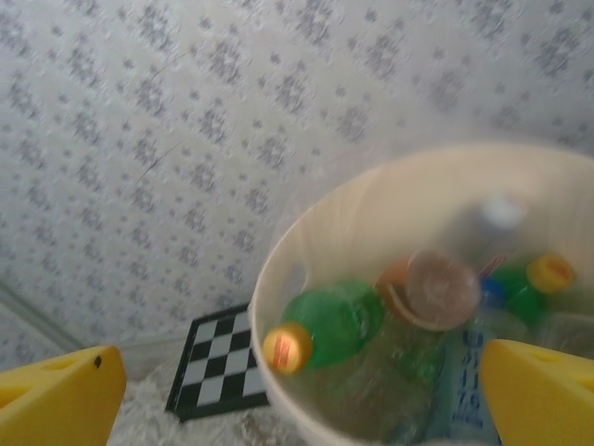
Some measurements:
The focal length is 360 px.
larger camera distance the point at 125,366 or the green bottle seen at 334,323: point at 125,366
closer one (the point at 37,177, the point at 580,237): point at 580,237
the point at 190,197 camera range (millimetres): 564
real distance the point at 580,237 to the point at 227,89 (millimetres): 397
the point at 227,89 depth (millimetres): 455
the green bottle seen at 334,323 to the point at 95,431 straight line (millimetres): 192
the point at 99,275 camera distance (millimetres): 704
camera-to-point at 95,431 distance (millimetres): 81
